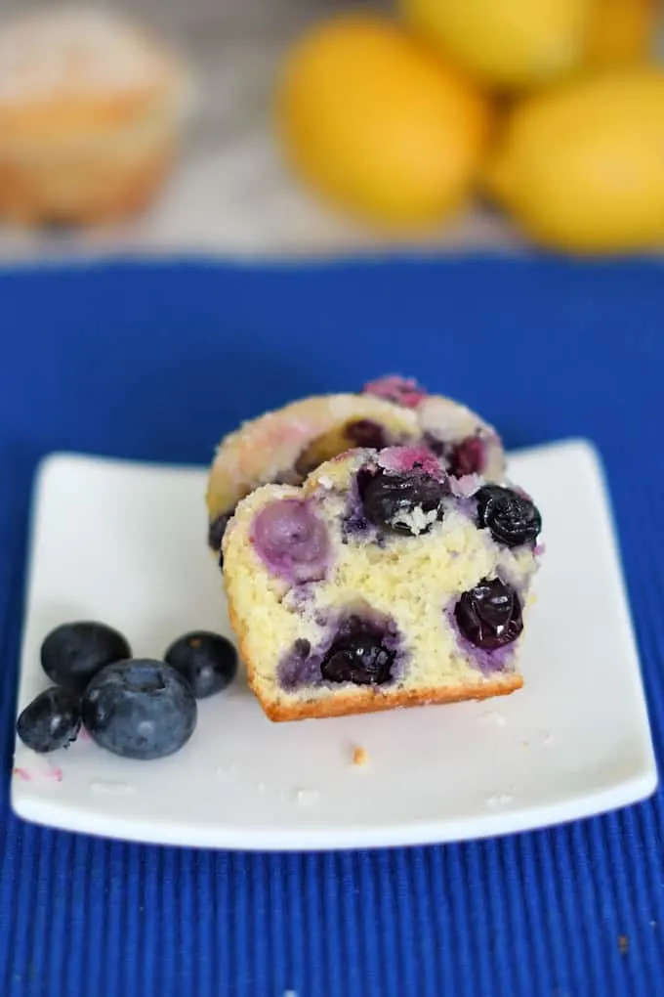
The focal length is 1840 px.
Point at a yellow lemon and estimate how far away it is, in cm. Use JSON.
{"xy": [380, 122], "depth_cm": 46.1}
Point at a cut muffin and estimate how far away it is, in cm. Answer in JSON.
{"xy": [378, 585], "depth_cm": 31.9}
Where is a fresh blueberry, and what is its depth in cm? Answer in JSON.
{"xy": [140, 709], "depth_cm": 31.6}
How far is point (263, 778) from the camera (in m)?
0.318
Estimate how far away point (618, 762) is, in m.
0.319
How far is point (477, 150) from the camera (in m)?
0.479
